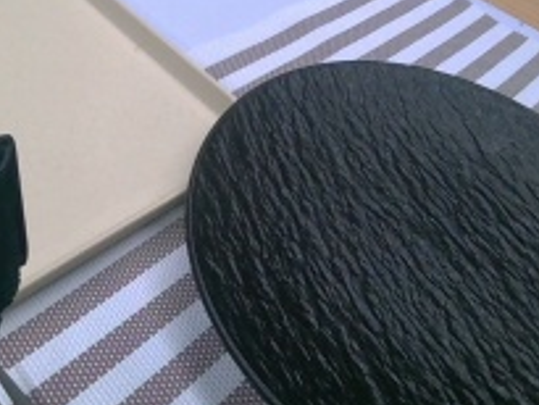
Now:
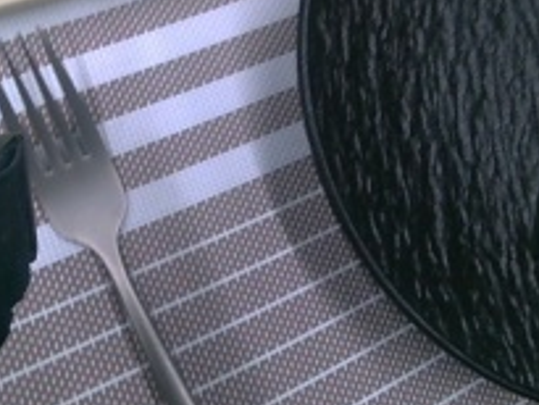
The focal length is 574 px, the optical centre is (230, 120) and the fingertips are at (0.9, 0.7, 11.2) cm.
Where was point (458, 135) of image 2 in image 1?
[360, 312]
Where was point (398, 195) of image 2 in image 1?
[329, 379]
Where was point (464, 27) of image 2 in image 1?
[326, 229]
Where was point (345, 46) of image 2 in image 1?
[236, 272]
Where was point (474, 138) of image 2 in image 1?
[373, 310]
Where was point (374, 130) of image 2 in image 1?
[286, 331]
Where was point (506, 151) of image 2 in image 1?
[404, 311]
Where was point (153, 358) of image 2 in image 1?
out of view
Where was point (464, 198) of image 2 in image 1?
[388, 363]
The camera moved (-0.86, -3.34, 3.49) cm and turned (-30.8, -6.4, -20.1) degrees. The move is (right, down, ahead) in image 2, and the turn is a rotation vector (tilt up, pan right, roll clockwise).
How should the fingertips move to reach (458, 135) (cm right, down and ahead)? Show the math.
In image 1: (360, 312)
Lens distortion: small
Without the rotation = (360, 312) rotated by (30.8, 6.4, 20.1) degrees = (402, 46)
Shift in y = 46 - 135 = -89 px
Pixels from centre = 46 - 120 = -74 px
Depth = (focal length * move down - pixels from centre * move ahead) / shift = (574 * (-3.34) - (-74) * 3.49) / (-89) = (-1917.16 - (-258.26)) / (-89) = -1658.9 / (-89) = 18.6 cm
Right of the camera = (x - centre x) * depth / focal length = (458 - 230) * 18.6 / 574 = 7.4 cm
Down from the camera = (y - centre y) * depth / focal length = (135 - 120) * 18.6 / 574 = 0.5 cm
From the fingertips = (right, down, depth) - fingertips = (7.4, 0.5, 18.6) - (0.9, 0.7, 11.2) = (6.5, -0.2, 7.4) cm
Would the fingertips close on that exact spot? no
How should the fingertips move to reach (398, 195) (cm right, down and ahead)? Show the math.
In image 1: (329, 379)
Lens distortion: small
Without the rotation = (329, 379) rotated by (30.8, 6.4, 20.1) degrees = (347, 89)
Shift in y = 89 - 195 = -106 px
Pixels from centre = 89 - 120 = -31 px
Depth = (focal length * move down - pixels from centre * move ahead) / shift = (574 * (-3.34) - (-31) * 3.49) / (-106) = (-1917.16 - (-108.19)) / (-106) = -1808.97 / (-106) = 17.1 cm
Right of the camera = (x - centre x) * depth / focal length = (398 - 230) * 17.1 / 574 = 5.0 cm
Down from the camera = (y - centre y) * depth / focal length = (195 - 120) * 17.1 / 574 = 2.2 cm
From the fingertips = (right, down, depth) - fingertips = (5.0, 2.2, 17.1) - (0.9, 0.7, 11.2) = (4.1, 1.5, 5.9) cm
Would the fingertips close on that exact spot? no
